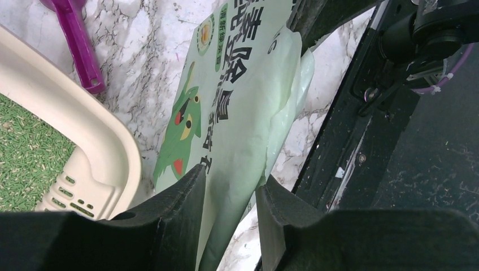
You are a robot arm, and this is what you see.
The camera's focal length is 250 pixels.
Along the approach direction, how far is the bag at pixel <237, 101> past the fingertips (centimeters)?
1.8 centimeters
